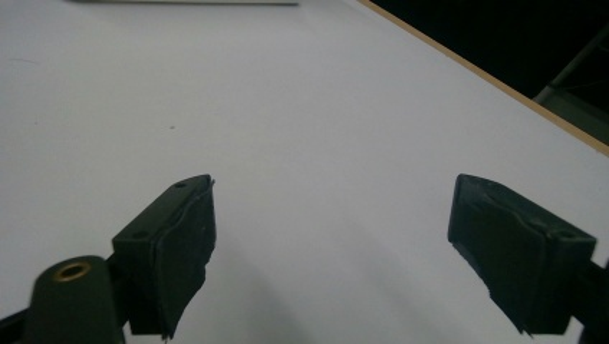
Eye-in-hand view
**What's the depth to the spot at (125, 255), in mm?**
63 mm.

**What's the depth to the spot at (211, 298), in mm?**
131 mm.

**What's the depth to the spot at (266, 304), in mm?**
135 mm.

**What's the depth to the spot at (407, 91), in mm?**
313 mm.

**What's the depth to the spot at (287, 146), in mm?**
209 mm.

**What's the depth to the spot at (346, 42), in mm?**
357 mm.

